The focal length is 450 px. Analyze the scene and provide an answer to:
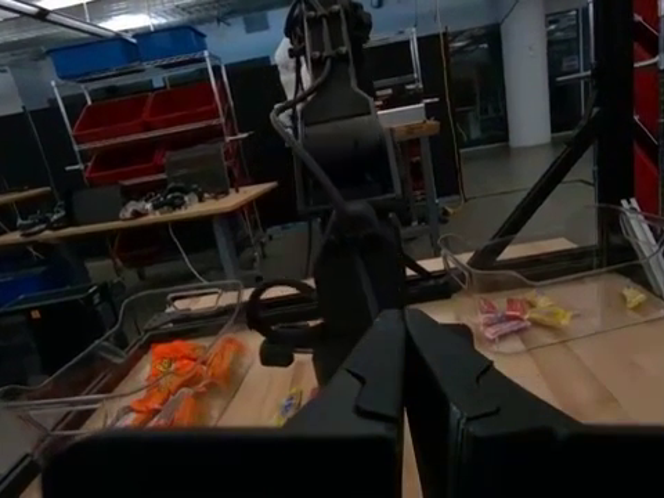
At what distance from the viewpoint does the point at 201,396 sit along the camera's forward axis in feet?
1.644

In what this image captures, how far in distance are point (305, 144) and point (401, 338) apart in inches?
10.56

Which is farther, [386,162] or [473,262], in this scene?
[473,262]

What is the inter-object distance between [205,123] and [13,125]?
1.620 metres

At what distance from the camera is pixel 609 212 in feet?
2.046

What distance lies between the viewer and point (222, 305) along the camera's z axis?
76.2 cm

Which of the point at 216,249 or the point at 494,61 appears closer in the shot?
the point at 216,249

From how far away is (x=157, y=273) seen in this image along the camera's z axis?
3.664 meters

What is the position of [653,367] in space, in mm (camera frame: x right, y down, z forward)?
(320, 118, 425)

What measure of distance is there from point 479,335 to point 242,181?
3.061 meters

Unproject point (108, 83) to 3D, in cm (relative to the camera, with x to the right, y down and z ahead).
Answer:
(-175.3, -130.1, 360.0)

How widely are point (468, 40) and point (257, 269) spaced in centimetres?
312.5

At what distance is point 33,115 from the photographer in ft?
11.964

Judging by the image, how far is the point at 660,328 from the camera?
0.482 metres

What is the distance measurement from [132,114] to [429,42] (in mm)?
2519

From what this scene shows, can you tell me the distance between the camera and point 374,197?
32.7cm

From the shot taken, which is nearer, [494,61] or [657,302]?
[657,302]

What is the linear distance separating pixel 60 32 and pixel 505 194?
13.382ft

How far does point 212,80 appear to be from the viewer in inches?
133.10

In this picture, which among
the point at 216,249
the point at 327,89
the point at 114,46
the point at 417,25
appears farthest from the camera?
the point at 417,25

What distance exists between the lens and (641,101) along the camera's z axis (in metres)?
1.351

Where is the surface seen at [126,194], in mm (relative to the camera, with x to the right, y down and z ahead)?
(-1227, -327, 2740)

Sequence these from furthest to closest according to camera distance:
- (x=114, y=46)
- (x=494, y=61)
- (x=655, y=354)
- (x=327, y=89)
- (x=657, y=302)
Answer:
(x=494, y=61) → (x=114, y=46) → (x=657, y=302) → (x=655, y=354) → (x=327, y=89)
